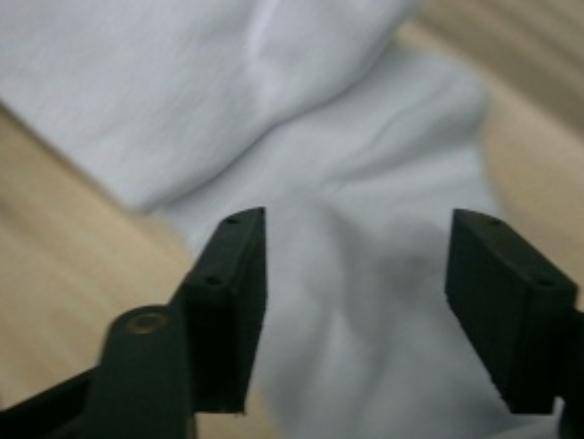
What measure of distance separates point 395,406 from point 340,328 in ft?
0.09

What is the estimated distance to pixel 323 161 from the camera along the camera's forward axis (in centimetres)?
12.8

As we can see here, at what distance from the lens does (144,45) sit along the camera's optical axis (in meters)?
0.14

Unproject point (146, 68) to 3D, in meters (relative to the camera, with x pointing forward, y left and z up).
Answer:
(0.138, 0.043, 0.045)

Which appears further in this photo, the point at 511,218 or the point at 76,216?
the point at 76,216

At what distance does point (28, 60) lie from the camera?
0.480ft

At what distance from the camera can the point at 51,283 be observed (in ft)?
0.49

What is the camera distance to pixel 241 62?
131mm

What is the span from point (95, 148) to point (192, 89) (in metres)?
0.04

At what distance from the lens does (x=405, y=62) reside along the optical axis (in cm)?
12.1

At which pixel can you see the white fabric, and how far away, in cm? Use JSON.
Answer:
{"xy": [192, 81], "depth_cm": 13.5}

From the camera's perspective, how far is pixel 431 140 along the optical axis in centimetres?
12.1

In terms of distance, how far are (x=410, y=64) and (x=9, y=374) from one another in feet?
0.52

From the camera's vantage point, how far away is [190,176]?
0.448 ft

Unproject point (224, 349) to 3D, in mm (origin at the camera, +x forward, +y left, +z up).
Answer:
(73, 10, -20)

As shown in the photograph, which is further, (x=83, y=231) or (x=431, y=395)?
(x=83, y=231)
